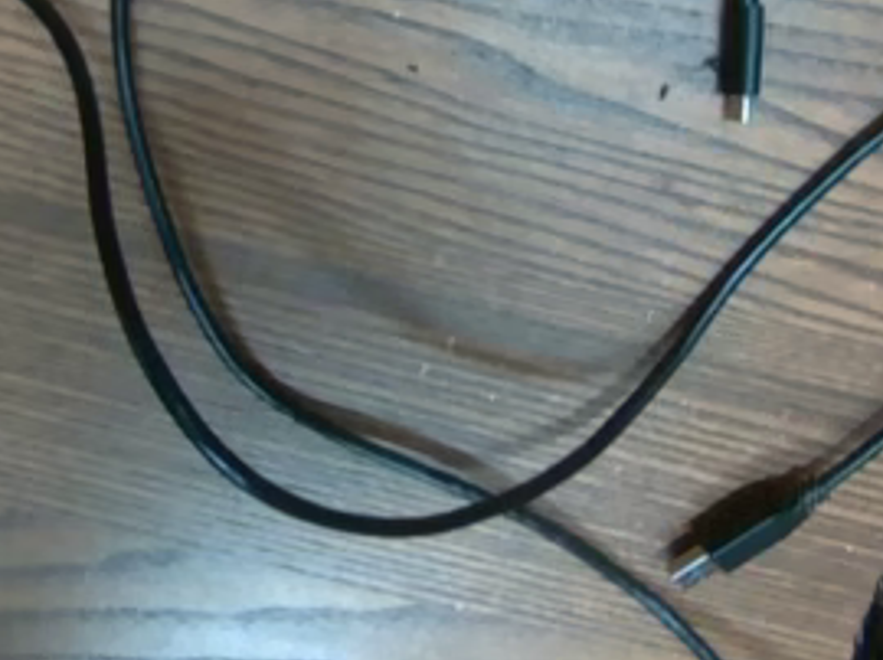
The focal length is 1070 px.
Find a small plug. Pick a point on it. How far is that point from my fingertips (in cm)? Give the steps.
Where the fingertips would meet: at (339, 649), depth ≈ 9.5 cm
Small plug: at (763, 511), depth ≈ 29.4 cm
Forward = object depth − fingertip depth = 29.4 − 9.5 = 19.9 cm
Right of the fingertips ≈ 11.6 cm
Down from the fingertips ≈ 3.2 cm
Straight-line distance = √(forward² + right² + down²) = √(19.9² + 11.6² + 3.2²) = 23.3 cm
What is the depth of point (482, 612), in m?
0.31
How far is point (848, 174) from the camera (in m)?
0.28
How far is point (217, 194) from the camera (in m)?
0.28
